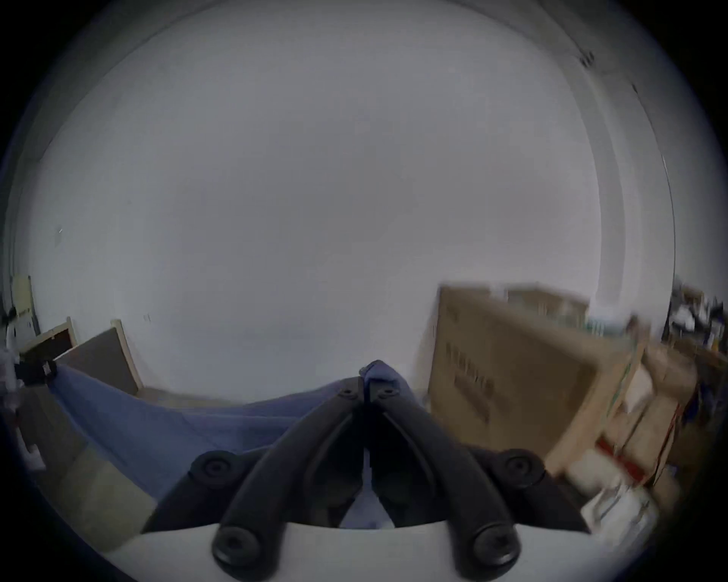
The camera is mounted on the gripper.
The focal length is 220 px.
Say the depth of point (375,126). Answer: Roughly 594 millimetres
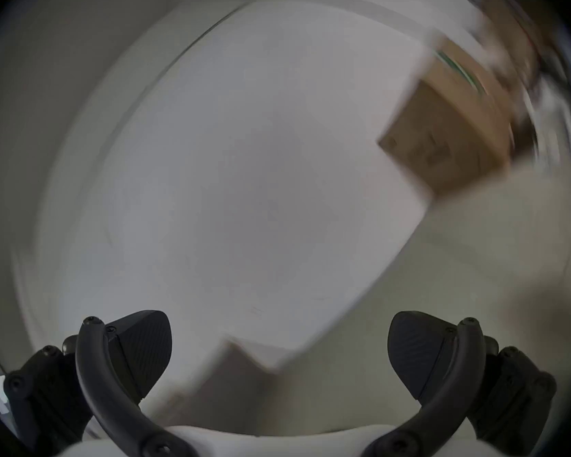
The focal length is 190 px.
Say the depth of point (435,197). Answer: Roughly 918 millimetres
